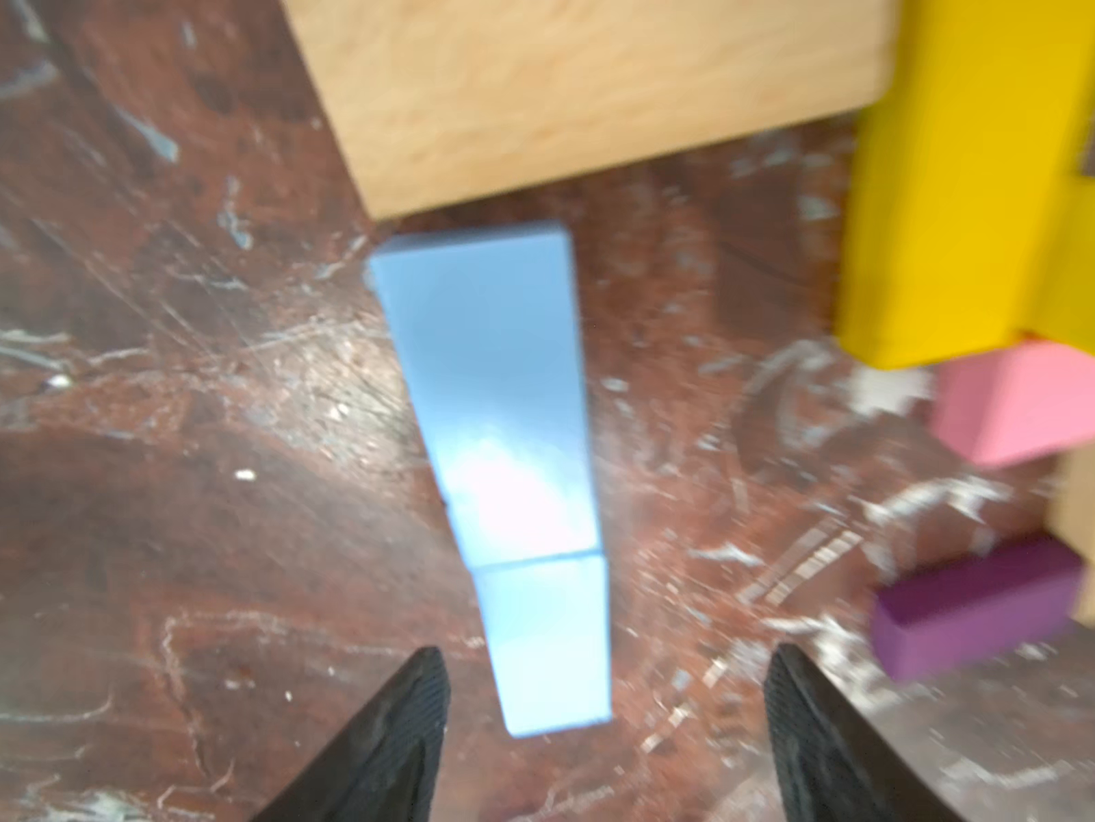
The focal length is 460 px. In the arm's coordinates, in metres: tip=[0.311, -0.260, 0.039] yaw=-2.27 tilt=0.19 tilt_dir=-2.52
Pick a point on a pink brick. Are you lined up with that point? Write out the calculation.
Pink brick: at (1084, 399)
Spot straight below the gripper: (597, 608)
Gap right in the image: about 0.107 m
Gap up in the image: about 0.042 m
Image right, in the arm's axes = (cos(yaw), sin(yaw)) = (cos(-2.27), sin(-2.27)) = (-0.644, -0.765)
Image up, in the arm's axes = (-sin(yaw), cos(yaw)) = (0.765, -0.644)
Move = gap right * image right + gap up * image up = 0.107 * (-0.644, -0.765) + 0.042 * (0.765, -0.644) = (-0.037, -0.109) m
Goal = tip + move = (0.311, -0.260) + (-0.037, -0.109) = (0.274, -0.369) m
Distance to move = sqrt((-0.037)^2 + (-0.109)^2) = 0.115 m
Lined up (within 0.02 m)? 0.115 >= 0.02, so no
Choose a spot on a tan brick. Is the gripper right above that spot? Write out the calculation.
Tan brick: at (595, 94)
Spot straight below the gripper: (597, 608)
Gap right in the image: about 0.002 m
Gap up in the image: about 0.094 m
Image right, in the arm's axes = (cos(yaw), sin(yaw)) = (cos(-2.27), sin(-2.27)) = (-0.644, -0.765)
Image up, in the arm's axes = (-sin(yaw), cos(yaw)) = (0.765, -0.644)
Move = gap right * image right + gap up * image up = 0.002 * (-0.644, -0.765) + 0.094 * (0.765, -0.644) = (0.071, -0.062) m
Goal = tip + move = (0.311, -0.260) + (0.071, -0.062) = (0.382, -0.322) m
Distance to move = sqrt(0.071^2 + (-0.062)^2) = 0.094 m
Lined up (within 0.02 m)? 0.094 >= 0.02, so no
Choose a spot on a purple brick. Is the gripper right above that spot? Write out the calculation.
Purple brick: at (978, 611)
Spot straight below the gripper: (597, 608)
Gap right in the image: about 0.114 m
Gap up in the image: about -0.027 m
Image right, in the arm's axes = (cos(yaw), sin(yaw)) = (cos(-2.27), sin(-2.27)) = (-0.644, -0.765)
Image up, in the arm's axes = (-sin(yaw), cos(yaw)) = (0.765, -0.644)
Move = gap right * image right + gap up * image up = 0.114 * (-0.644, -0.765) + (-0.027) * (0.765, -0.644) = (-0.094, -0.070) m
Goal = tip + move = (0.311, -0.260) + (-0.094, -0.070) = (0.217, -0.330) m
Distance to move = sqrt((-0.094)^2 + (-0.070)^2) = 0.117 m
Lined up (within 0.02 m)? 0.117 >= 0.02, so no
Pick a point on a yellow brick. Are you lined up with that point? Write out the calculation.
Yellow brick: at (950, 179)
Spot straight below the gripper: (597, 608)
Gap right in the image: about 0.059 m
Gap up in the image: about 0.084 m
Image right, in the arm's axes = (cos(yaw), sin(yaw)) = (cos(-2.27), sin(-2.27)) = (-0.644, -0.765)
Image up, in the arm's axes = (-sin(yaw), cos(yaw)) = (0.765, -0.644)
Move = gap right * image right + gap up * image up = 0.059 * (-0.644, -0.765) + 0.084 * (0.765, -0.644) = (0.026, -0.099) m
Goal = tip + move = (0.311, -0.260) + (0.026, -0.099) = (0.337, -0.359) m
Distance to move = sqrt(0.026^2 + (-0.099)^2) = 0.102 m
Lined up (within 0.02 m)? 0.102 >= 0.02, so no
